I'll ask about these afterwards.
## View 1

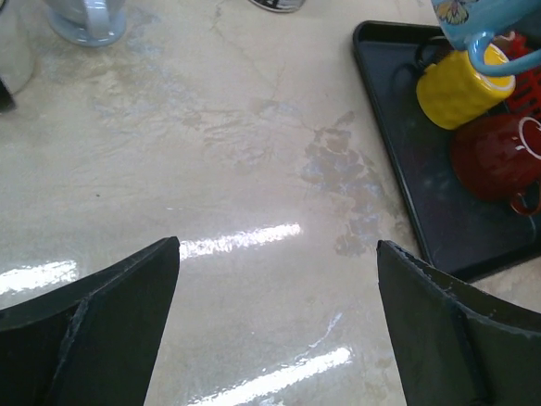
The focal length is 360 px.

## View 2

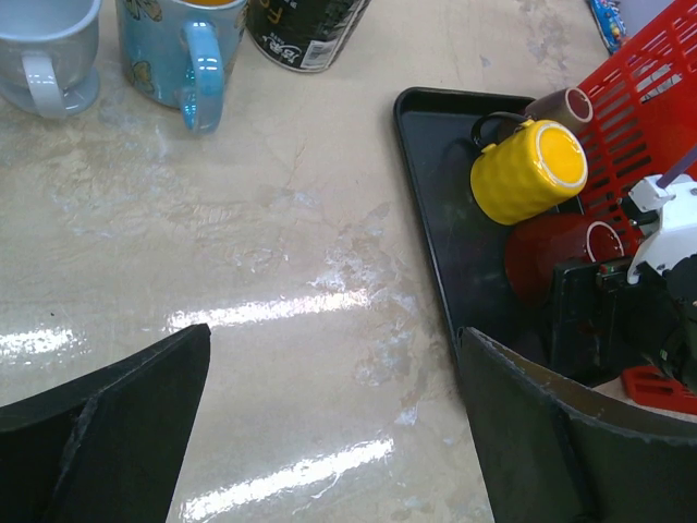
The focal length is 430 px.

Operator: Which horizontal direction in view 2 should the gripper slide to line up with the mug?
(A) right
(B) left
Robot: (B)
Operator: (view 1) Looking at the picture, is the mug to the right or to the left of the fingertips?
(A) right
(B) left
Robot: (A)
